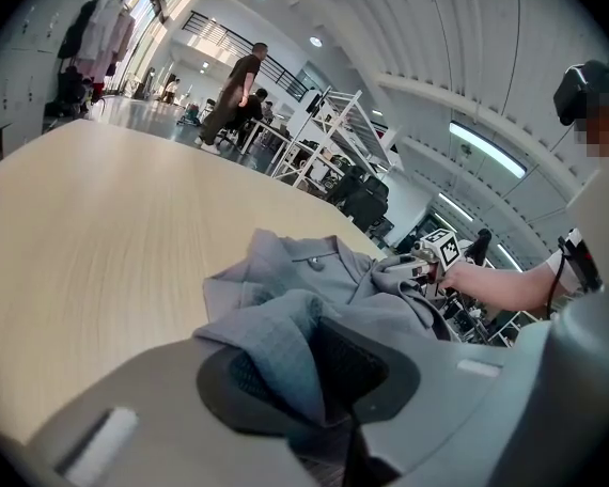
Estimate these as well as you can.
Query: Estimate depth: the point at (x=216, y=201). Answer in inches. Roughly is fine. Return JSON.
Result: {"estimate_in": 9}
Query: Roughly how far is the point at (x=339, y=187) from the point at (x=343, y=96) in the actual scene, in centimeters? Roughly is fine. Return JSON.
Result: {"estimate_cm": 130}
